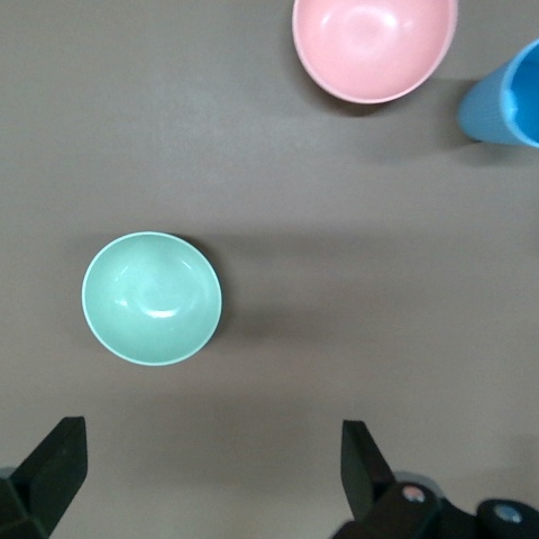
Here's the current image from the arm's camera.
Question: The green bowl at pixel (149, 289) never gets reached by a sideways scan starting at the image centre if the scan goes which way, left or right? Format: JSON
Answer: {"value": "right"}

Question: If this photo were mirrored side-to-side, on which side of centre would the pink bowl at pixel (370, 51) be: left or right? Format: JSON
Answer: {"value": "left"}

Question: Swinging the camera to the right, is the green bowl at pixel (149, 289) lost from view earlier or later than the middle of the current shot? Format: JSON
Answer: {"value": "earlier"}

